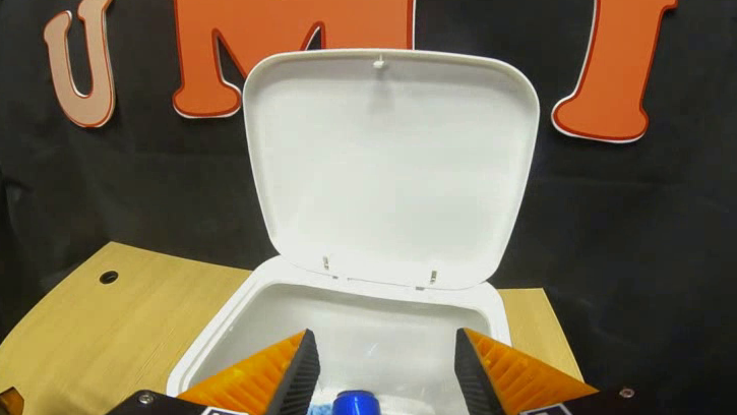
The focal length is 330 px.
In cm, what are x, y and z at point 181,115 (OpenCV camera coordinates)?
(-26.0, -14.1, 37.8)

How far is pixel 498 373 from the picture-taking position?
0.326 feet

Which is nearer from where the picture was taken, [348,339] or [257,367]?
[257,367]

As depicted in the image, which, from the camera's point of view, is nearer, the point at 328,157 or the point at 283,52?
the point at 328,157

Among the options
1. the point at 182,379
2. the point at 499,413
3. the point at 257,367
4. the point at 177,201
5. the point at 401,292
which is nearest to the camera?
the point at 499,413

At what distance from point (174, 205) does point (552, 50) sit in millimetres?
623

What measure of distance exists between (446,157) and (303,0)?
0.830ft

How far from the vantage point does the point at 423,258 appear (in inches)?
9.22

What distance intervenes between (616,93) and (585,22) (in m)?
0.109

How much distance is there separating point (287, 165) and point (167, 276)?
519 millimetres

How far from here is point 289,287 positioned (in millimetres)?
260

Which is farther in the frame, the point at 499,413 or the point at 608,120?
the point at 608,120

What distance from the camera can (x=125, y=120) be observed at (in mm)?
392

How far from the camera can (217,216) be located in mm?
501

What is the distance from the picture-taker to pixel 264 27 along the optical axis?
0.954ft

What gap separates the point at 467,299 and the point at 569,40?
1.078ft

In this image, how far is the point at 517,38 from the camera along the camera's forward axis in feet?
0.908

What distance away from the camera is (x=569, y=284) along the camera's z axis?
0.516m

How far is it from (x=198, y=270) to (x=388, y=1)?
0.611 meters

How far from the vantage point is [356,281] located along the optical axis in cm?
26.0

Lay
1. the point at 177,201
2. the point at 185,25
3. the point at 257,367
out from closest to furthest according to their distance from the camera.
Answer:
the point at 257,367 < the point at 185,25 < the point at 177,201

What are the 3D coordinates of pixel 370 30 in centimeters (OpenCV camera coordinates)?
(0.0, -20.6, 28.7)

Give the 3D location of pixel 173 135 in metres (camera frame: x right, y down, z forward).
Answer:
(-0.287, -0.115, 0.402)
